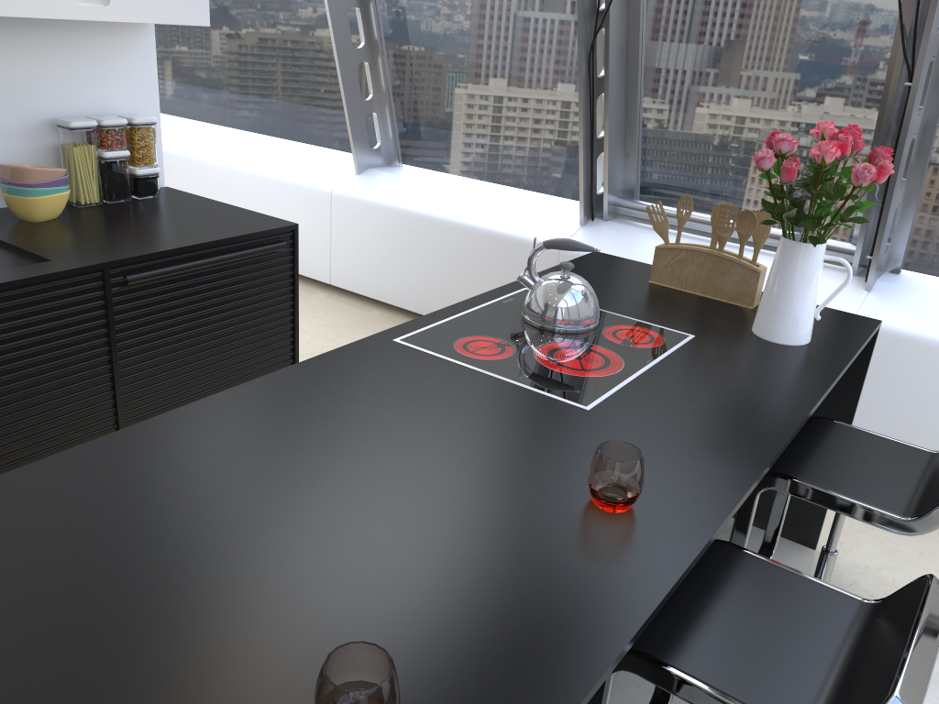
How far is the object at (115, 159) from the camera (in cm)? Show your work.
Edges: (61, 161), (156, 161)
True span ≈ 36.5 cm
Span in the image = 156 − 61 = 95 px
Focal length ≈ 810 px
Depth = focal length × true span ÷ span in the image = 810 × 36.5 ÷ 95 = 311.2 cm
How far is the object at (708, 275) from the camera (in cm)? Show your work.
Edges: (653, 257), (763, 286)
True span ≈ 37.0 cm
Span in the image = √((763 − 653)² + (286 − 257)²) = 114 px
Depth = focal length × true span ÷ span in the image = 810 × 37.0 ÷ 114 = 262.9 cm
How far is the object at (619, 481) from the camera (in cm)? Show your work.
Edges: (616, 441), (616, 512)
True span ≈ 12.5 cm
Span in the image = 512 − 441 = 71 px
Depth = focal length × true span ÷ span in the image = 810 × 12.5 ÷ 71 = 142.6 cm
